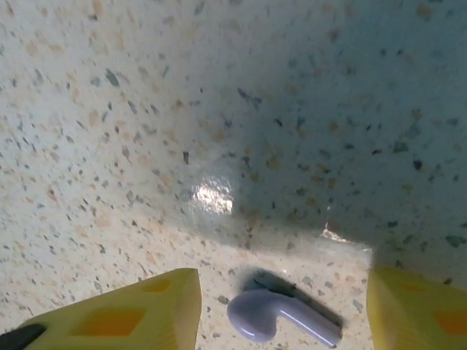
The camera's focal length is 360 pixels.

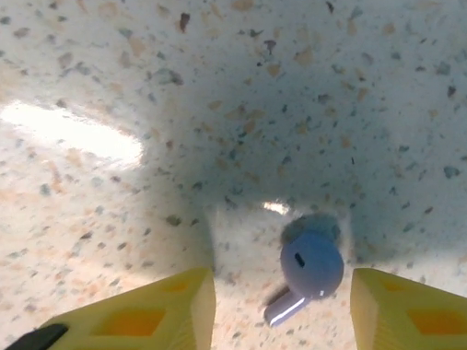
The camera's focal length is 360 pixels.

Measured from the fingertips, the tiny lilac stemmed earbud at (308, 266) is 1 centimeter away.
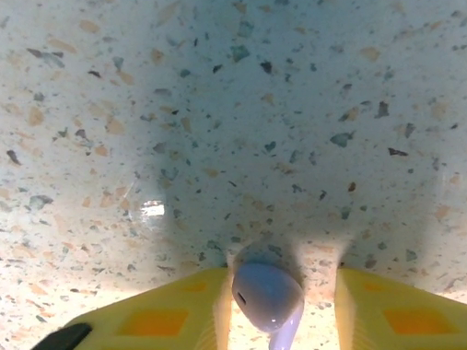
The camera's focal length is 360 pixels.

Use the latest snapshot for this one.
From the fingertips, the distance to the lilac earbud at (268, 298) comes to 1 centimeter.
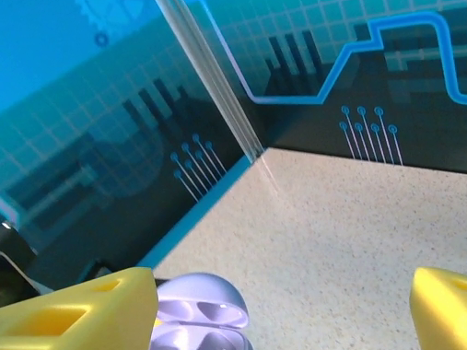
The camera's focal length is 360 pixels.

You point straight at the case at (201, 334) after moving 3 centimeters to the left and 6 centimeters down.
